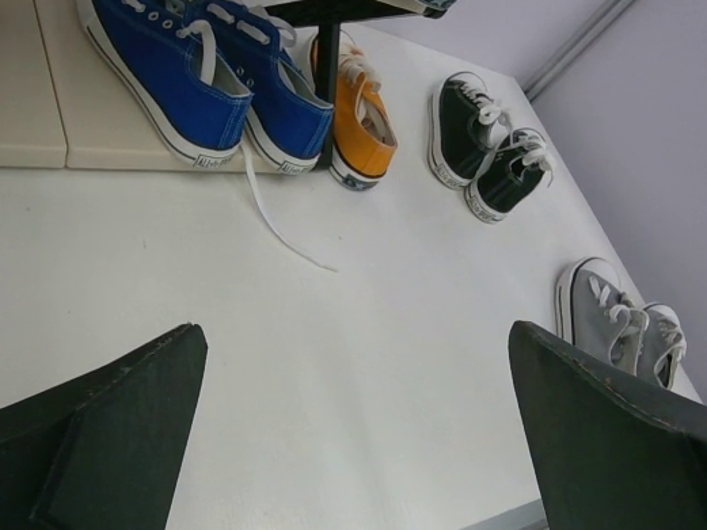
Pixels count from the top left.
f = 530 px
Operator: Camera distance of pixel (6, 473), in inches? Roughly is fine.
Robot: approximately 3 in
Operator: Need depth of pixel (516, 244) from the camera. I need it in inches. Roughly is fine.
Robot: approximately 28 in
Operator: Depth of pixel (547, 193) from the viewer, in inches? Roughly is fine.
Robot: approximately 34 in
Operator: Range to pixel (92, 86), in inches? Roughly is fine.
Robot: approximately 18 in
Operator: Range to pixel (383, 485), in inches? Roughly is fine.
Robot: approximately 17 in
Operator: What distance separates pixel (375, 4) from the camera, in inches? Roughly is fine.
Robot: approximately 18 in
Operator: For the log: distance between pixel (375, 4) and pixel (547, 193), in inches? Roughly is fine.
Robot: approximately 20 in
